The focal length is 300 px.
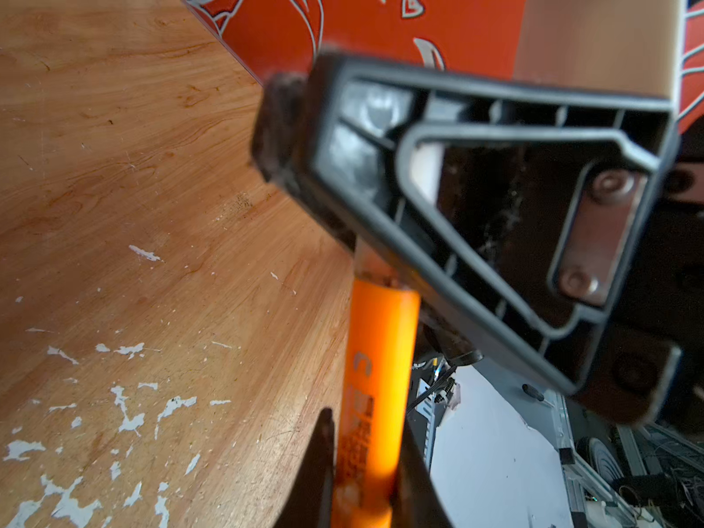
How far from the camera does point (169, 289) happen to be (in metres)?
0.302

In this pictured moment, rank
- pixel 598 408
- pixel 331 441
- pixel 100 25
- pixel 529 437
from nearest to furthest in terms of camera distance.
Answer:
pixel 598 408, pixel 331 441, pixel 100 25, pixel 529 437

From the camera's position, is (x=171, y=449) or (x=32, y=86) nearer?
(x=171, y=449)

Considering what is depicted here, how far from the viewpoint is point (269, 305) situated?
1.194ft

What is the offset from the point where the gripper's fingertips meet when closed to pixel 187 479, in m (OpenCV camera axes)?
(-0.135, 0.117, 0.154)

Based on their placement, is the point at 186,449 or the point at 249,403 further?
the point at 249,403

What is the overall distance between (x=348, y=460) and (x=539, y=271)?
6.1 centimetres

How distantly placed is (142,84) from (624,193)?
510 millimetres

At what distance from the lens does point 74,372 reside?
0.235 metres

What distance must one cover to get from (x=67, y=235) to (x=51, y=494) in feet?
0.616

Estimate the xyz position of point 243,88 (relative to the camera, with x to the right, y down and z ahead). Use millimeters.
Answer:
(-189, -288, 511)

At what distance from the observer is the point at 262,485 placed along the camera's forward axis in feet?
0.919

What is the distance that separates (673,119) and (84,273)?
0.367m

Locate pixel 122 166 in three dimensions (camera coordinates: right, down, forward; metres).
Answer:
(-0.252, -0.101, 0.325)

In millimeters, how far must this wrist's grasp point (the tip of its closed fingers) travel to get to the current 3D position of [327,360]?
294

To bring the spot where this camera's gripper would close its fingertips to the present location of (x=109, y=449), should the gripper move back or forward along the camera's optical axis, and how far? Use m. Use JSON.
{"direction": "forward", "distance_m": 0.134}

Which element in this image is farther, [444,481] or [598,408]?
[444,481]

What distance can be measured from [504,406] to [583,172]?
636 millimetres

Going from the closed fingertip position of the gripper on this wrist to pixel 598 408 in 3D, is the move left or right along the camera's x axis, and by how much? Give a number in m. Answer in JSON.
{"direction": "right", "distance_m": 0.055}

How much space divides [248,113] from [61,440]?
45.1 cm

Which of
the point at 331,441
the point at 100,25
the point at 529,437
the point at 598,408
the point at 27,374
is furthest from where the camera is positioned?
the point at 529,437

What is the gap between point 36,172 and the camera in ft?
0.898

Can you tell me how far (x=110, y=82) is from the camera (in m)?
0.358

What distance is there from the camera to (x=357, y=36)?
52.5 cm

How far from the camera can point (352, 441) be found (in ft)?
0.235

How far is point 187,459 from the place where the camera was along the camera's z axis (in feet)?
0.837

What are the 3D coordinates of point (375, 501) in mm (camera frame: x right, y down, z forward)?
(6, 54, 74)
